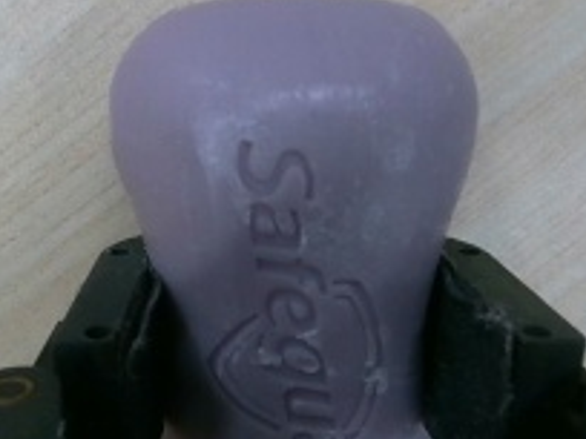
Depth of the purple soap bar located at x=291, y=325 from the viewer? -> Its depth is about 3.1 inches.
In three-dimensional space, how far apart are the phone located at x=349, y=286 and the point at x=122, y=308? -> I can't see the phone here.
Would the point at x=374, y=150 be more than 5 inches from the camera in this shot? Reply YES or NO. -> NO
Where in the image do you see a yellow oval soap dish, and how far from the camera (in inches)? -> I don't see the yellow oval soap dish anywhere in the frame.
